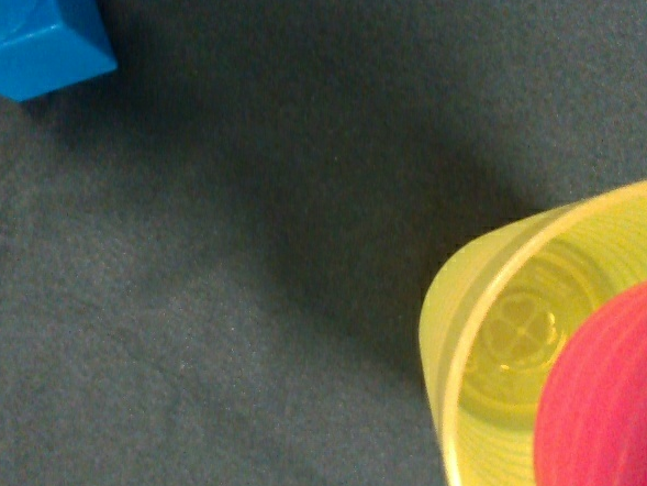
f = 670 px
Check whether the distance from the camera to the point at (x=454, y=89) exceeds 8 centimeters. Yes.
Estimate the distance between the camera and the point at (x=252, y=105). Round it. 19 centimeters.
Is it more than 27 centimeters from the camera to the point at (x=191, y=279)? No.
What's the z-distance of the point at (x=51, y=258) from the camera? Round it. 19 centimeters.
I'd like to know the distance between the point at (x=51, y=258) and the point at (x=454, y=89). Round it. 12 centimeters.
